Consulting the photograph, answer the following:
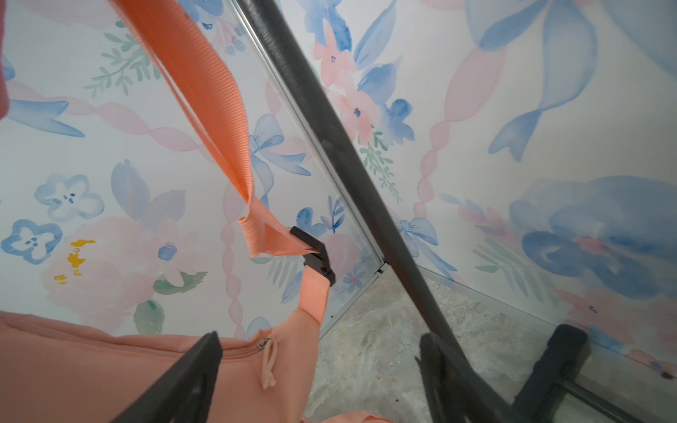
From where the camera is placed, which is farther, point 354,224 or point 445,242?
point 354,224

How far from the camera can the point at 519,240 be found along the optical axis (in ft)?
0.99

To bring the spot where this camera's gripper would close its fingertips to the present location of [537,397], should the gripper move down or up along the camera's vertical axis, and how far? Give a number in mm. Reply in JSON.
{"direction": "down", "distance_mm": 146}

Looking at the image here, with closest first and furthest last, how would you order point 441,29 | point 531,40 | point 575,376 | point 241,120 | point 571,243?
point 241,120
point 531,40
point 441,29
point 571,243
point 575,376

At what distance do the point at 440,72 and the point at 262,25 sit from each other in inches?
8.57

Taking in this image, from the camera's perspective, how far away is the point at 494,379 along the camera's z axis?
12.21 inches

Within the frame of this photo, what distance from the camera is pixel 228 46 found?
1.448 feet

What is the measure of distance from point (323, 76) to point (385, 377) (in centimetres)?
47.8

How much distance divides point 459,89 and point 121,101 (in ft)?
1.59

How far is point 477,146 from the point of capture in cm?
27.2

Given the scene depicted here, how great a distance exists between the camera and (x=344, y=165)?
0.460ft

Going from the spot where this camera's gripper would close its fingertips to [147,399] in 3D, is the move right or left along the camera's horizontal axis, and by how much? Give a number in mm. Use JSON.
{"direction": "left", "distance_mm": 48}

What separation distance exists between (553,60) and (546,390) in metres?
0.32

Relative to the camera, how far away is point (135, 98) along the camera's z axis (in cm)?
38.7

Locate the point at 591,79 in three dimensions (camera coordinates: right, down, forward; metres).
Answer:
(0.200, -0.092, 0.176)

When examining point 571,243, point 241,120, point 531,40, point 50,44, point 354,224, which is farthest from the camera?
point 354,224

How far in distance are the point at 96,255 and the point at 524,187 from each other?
606mm

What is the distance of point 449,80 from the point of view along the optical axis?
252mm

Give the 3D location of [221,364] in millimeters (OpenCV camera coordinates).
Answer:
(-92, 130, 215)

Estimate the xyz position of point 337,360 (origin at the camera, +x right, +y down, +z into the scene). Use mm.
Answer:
(27, 268, 457)

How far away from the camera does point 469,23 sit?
0.694 ft

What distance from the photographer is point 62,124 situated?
1.144 ft

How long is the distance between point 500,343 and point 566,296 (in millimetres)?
102

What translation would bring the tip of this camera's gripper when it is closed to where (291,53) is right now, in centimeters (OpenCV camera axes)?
(-1.7, -12.4, 2.3)

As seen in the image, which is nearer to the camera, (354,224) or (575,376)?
(575,376)

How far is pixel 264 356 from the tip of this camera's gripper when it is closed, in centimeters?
18.0

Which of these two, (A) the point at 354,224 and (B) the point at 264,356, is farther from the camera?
(A) the point at 354,224
